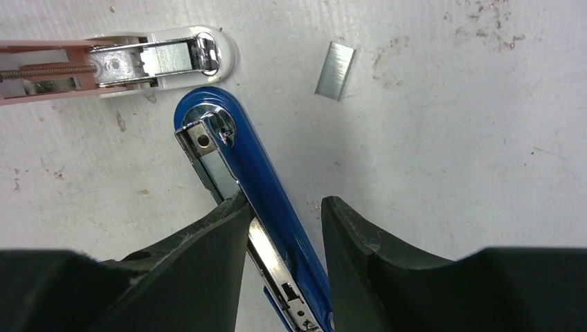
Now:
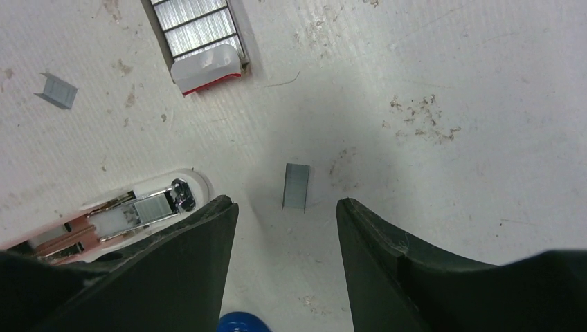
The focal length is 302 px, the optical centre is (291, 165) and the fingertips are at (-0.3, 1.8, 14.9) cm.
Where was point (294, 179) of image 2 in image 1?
[334, 63]
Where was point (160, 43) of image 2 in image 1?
out of view
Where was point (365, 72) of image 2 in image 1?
out of view
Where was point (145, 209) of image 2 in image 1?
[158, 59]
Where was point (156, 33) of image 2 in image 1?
out of view
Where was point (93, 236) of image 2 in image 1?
[91, 79]
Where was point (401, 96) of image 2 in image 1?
out of view
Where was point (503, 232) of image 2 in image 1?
[532, 162]
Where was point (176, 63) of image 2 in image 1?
out of view
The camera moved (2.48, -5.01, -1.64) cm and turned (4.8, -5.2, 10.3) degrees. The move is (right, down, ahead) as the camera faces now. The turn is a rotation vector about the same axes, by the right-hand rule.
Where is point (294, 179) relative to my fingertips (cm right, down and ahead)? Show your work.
Same point in image 1: (334, 63)
Lens distortion: small
Corrected for the turn = (334, 63) rotated by (-4.8, 5.2, -10.3) degrees = (344, 81)
Shift in y = 81 - 179 = -98 px
Pixels from centre = 81 - 165 = -84 px
Depth = (focal length × move down - pixels from centre × move ahead) / shift = (302 × (-5.01) - (-84) × (-1.64)) / (-98) = (-1513.02 - 137.76) / (-98) = -1650.78 / (-98) = 16.8 cm
Right of the camera = (x - centre x) × depth / focal length = (294 - 291) × 16.8 / 302 = 0.2 cm
Down from the camera = (y - centre y) × depth / focal length = (179 - 165) × 16.8 / 302 = 0.8 cm
From the fingertips = (right, down, depth) - fingertips = (0.2, 0.8, 16.8) - (-0.3, 1.8, 14.9) = (0.5, -1.0, 1.9) cm
Between the fingers? no
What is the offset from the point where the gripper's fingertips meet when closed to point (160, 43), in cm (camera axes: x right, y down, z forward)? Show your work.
Same point in image 1: out of view, so can't triangulate
Depth ≈ 14.4 cm
Right of the camera = (x - centre x) × depth / focal length = (160 - 291) × 14.4 / 302 = -6.2 cm
Down from the camera = (y - centre y) × depth / focal length = (43 - 165) × 14.4 / 302 = -5.8 cm
From the fingertips = (right, down, depth) - fingertips = (-6.2, -5.8, 14.4) - (-0.3, 1.8, 14.9) = (-5.9, -7.6, -0.5) cm
Between the fingers? no
